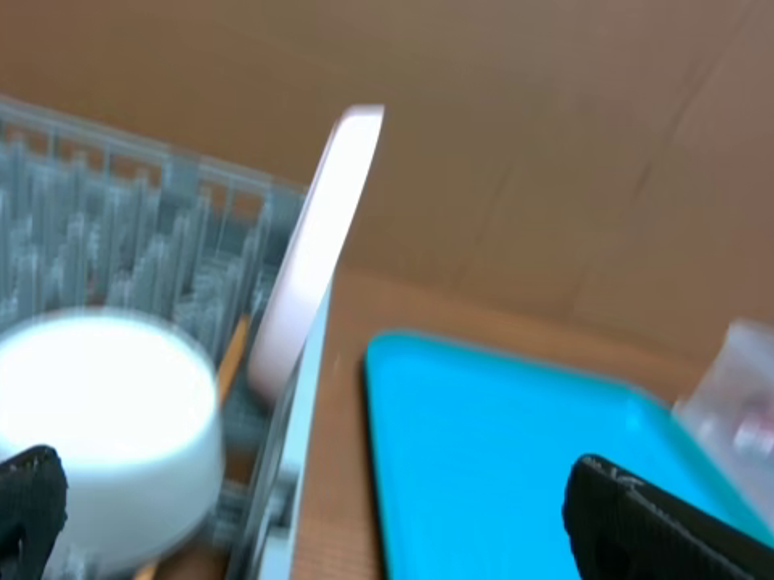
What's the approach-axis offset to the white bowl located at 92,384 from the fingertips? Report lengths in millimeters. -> 101 mm
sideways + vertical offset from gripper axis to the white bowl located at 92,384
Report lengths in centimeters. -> left by 9.0 cm / down by 5.3 cm
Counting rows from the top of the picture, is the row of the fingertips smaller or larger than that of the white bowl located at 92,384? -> larger
